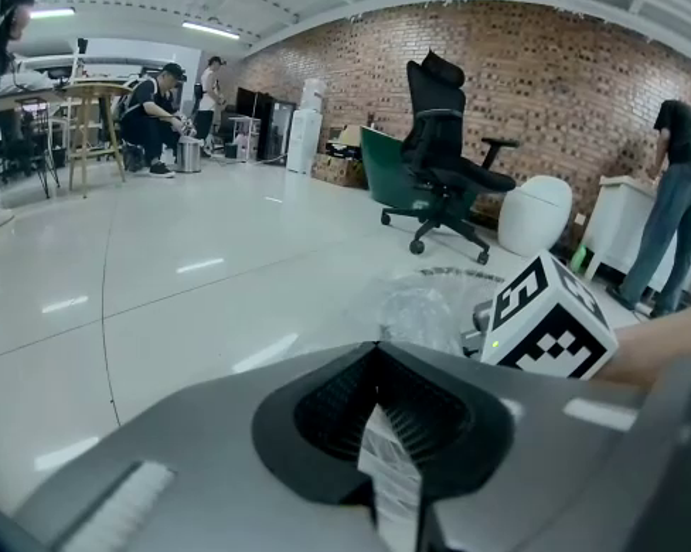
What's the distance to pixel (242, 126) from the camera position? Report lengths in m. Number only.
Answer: 3.18
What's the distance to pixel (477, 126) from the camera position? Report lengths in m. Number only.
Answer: 1.45
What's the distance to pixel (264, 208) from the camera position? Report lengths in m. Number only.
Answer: 1.16
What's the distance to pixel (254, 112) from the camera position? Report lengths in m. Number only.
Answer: 2.99
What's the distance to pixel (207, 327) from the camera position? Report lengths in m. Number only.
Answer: 0.43
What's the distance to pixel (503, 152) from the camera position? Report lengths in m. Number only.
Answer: 1.40
